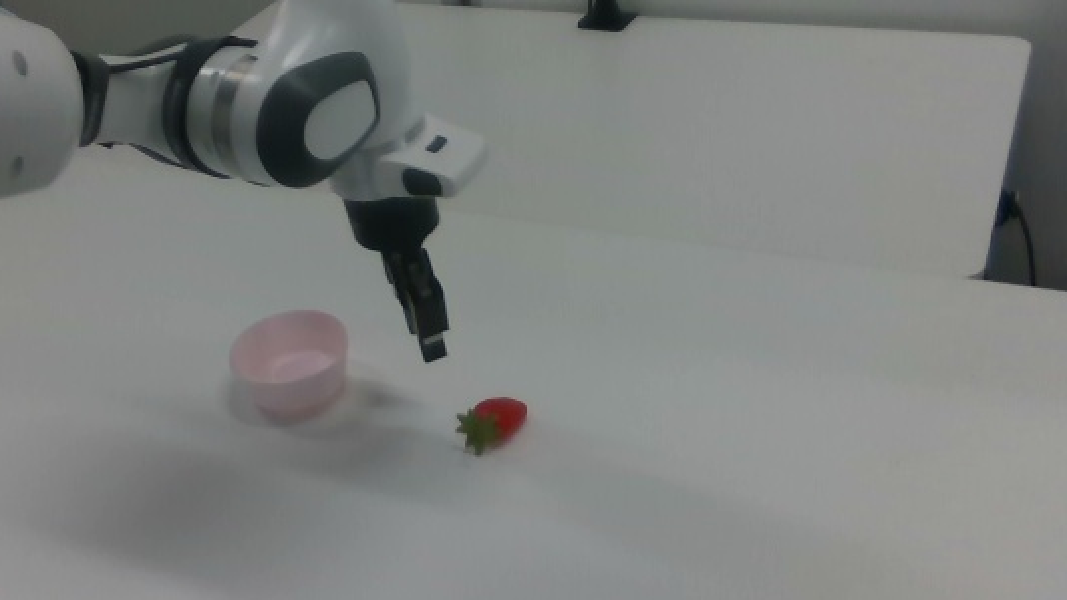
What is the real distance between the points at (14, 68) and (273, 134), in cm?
21.0
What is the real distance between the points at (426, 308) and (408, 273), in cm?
3.3
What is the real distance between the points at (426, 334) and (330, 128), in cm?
23.3
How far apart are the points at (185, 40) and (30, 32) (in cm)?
23.9
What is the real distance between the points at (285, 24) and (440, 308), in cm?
27.1
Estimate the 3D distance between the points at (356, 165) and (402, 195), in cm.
5.4
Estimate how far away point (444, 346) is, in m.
1.051
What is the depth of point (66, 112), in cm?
67.5
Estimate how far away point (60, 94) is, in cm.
67.0
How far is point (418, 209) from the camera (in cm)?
96.7
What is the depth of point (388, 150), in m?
0.921
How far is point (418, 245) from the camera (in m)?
0.981
